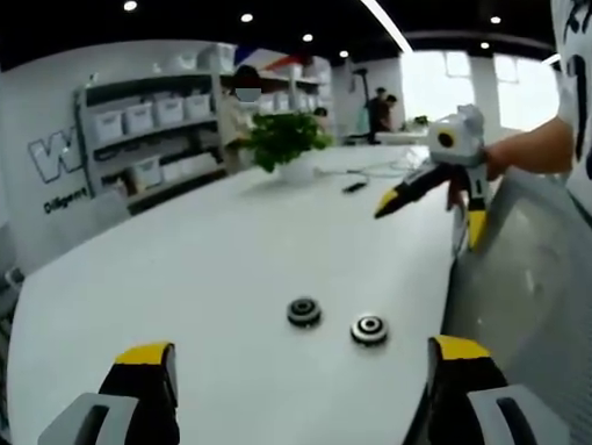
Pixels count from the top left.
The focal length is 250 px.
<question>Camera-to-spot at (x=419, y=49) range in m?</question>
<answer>3.47 meters</answer>
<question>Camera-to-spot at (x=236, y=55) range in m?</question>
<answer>2.89 meters</answer>
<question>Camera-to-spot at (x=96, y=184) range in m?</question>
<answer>1.87 meters</answer>
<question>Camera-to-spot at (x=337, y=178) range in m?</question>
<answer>0.98 meters</answer>
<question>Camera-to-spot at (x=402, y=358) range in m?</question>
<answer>0.22 meters</answer>
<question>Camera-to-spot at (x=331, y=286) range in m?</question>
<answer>0.36 meters</answer>
